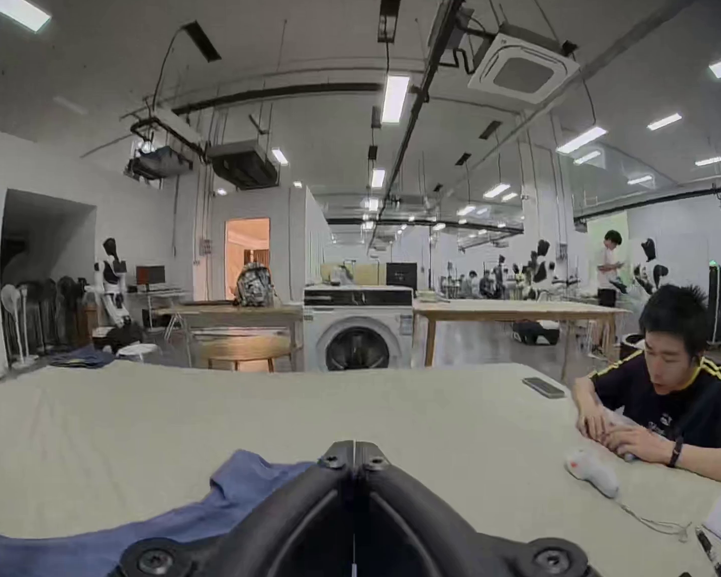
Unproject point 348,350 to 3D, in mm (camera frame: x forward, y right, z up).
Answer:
(1613, -66, -356)

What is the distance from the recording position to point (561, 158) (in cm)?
553.9

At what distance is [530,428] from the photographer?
53.5cm

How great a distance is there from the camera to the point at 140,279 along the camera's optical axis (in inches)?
170.49

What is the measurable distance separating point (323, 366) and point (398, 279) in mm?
6841

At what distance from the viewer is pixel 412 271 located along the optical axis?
819.8 cm

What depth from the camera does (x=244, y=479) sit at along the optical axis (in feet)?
1.097

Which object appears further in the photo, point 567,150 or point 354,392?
point 567,150

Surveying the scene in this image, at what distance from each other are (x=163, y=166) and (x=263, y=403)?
6318mm

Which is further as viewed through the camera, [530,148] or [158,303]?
[530,148]

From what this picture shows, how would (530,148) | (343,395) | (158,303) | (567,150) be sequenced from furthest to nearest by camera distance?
1. (530,148)
2. (158,303)
3. (567,150)
4. (343,395)

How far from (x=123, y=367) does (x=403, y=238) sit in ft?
26.303

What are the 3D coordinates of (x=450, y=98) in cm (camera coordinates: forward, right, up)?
(560.5, 209.4, 445.5)

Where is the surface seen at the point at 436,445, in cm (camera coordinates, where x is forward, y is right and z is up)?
(50.8, 15.6, -31.4)

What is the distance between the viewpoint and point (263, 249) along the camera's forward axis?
6981 mm

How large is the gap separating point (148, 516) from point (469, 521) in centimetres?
47.2

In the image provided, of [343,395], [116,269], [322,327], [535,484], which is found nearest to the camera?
[535,484]

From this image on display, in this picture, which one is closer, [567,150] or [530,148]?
[567,150]

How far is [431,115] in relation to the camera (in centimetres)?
643.2

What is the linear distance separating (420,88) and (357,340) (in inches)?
152.50

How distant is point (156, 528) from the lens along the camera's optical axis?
22.8 cm

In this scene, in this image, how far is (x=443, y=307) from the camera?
63.69 inches

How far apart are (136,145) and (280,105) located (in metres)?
3.363
